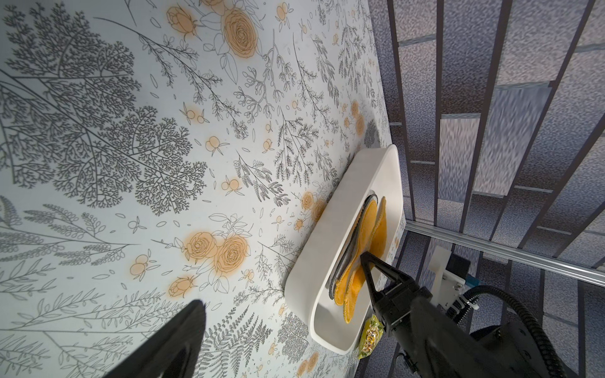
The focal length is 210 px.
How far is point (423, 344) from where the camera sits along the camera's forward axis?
3.38 inches

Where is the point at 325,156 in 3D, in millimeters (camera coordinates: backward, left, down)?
(-359, -33, -50)

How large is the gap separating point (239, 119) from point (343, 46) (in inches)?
9.13

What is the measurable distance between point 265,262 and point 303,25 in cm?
29.7

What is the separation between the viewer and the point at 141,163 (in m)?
0.166

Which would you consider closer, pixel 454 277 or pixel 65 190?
pixel 65 190

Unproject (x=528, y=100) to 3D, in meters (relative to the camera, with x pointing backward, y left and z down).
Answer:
(-0.421, -0.444, -0.164)

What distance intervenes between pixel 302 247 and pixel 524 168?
60.3 cm

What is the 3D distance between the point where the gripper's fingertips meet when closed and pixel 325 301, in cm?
40.2

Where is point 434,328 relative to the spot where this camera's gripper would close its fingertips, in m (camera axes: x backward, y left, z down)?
(0.017, -0.048, -0.002)

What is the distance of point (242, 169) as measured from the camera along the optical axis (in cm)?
23.9

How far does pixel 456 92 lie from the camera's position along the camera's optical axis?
472 millimetres

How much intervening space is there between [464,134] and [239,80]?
574 millimetres

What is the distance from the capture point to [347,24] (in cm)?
34.4

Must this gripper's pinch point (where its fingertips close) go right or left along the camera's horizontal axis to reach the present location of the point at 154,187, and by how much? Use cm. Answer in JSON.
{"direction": "left", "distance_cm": 12.5}

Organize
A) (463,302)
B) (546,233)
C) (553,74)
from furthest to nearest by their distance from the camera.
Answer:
(546,233) > (553,74) > (463,302)

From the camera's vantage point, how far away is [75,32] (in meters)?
0.129

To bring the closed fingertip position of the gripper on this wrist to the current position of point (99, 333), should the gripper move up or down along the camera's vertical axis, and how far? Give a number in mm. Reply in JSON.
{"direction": "down", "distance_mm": 55}

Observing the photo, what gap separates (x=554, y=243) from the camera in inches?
26.59

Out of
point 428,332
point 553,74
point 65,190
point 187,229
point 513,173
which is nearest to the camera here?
point 428,332

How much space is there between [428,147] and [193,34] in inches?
25.15

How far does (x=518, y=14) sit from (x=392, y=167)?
0.294 meters

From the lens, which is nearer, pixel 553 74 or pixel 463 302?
pixel 463 302

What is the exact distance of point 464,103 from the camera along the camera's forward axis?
1.583 ft

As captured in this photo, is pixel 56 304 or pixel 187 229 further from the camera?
pixel 187 229

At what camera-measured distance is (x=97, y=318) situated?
161 millimetres

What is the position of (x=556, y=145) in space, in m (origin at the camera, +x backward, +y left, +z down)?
(-0.462, -0.548, -0.086)
